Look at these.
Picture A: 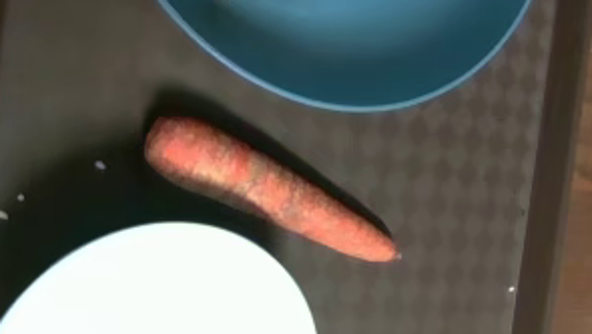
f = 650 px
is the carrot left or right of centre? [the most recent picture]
Left.
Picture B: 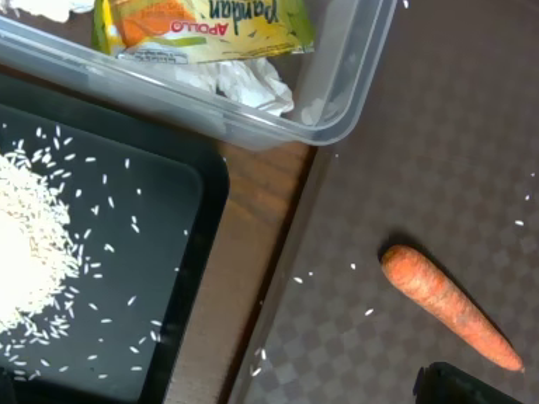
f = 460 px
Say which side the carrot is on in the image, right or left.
Right.
